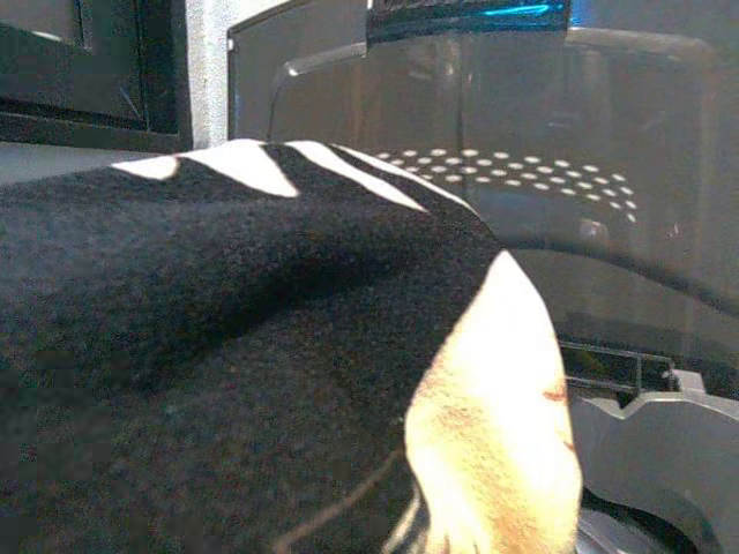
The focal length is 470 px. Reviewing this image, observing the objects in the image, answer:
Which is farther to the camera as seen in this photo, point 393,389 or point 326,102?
point 326,102

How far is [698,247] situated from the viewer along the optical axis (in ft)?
0.964

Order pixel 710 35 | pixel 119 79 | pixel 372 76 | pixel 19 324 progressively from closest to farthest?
pixel 19 324, pixel 710 35, pixel 372 76, pixel 119 79

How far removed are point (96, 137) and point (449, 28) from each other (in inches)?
16.03

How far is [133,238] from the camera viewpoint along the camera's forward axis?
0.066m

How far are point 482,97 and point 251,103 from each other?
21.1 centimetres

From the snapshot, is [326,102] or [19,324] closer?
[19,324]

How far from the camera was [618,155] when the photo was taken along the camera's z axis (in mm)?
308

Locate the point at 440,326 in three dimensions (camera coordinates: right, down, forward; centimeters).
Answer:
(1.2, 0.9, 7.8)

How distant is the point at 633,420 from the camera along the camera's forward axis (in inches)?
10.54

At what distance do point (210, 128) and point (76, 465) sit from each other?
67.3cm

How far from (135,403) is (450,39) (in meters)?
0.351

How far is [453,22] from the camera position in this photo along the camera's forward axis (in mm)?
341

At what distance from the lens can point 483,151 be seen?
34.3 centimetres

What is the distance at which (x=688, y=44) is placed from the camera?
0.939ft

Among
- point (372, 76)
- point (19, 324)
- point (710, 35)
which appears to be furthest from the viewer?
point (372, 76)

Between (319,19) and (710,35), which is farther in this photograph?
(319,19)

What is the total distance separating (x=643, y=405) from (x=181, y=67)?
25.55 inches

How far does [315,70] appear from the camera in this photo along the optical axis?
0.395 m

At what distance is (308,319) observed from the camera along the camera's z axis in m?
0.071

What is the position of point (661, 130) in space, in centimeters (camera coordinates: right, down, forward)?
(18.5, -9.0, 29.6)

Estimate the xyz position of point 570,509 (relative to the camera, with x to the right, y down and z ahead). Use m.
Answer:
(0.036, 0.042, 0.083)

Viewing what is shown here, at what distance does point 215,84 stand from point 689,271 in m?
0.594
